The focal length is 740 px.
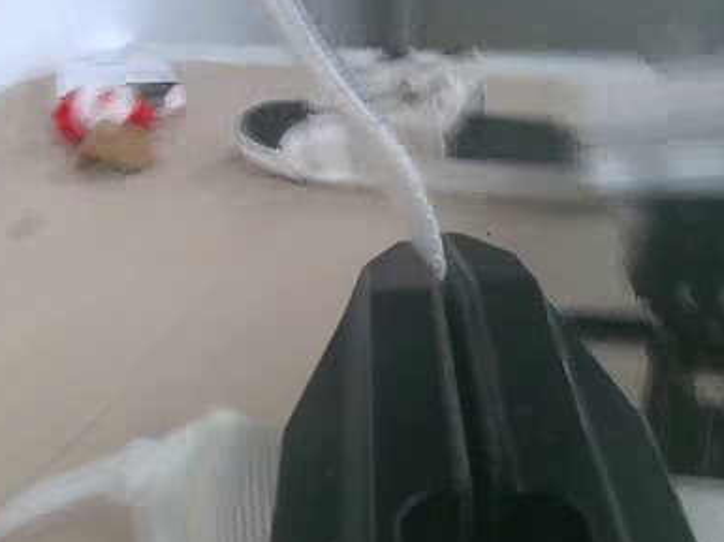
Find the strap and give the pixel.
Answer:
(309,46)

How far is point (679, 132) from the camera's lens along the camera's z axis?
17.8 cm

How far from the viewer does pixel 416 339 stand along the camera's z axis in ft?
0.227

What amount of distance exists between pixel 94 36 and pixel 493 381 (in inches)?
31.65

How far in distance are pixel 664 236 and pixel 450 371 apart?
141mm

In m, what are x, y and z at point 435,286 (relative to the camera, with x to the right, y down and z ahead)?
(0.008, 0.001, 0.076)

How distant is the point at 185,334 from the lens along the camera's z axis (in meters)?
0.316

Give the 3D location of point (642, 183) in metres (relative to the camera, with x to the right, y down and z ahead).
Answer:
(0.070, -0.022, 0.182)

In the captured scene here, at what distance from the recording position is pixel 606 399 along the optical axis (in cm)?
6.5

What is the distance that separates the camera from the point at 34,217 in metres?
0.427

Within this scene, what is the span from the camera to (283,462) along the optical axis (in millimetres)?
64

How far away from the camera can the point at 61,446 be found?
0.257 metres

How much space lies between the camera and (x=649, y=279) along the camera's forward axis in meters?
0.192
